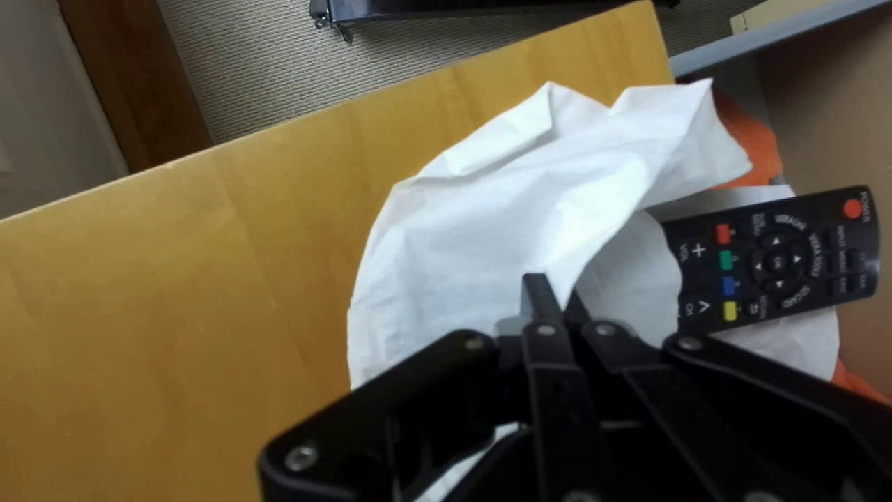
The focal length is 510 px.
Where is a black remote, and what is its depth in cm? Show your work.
Pixel: (778, 256)
Edges: (764, 203), (786, 315)
Apparent size = sqrt((786 - 764)**2 + (315 - 203)**2) = 114 px
Actual size ~ 4.9 cm
Distance = focal length * actual size / apparent size = 510 * 4.9 / 114 = 21.9 cm
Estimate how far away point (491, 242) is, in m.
0.17
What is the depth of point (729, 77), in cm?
48.0
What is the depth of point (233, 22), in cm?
89.1
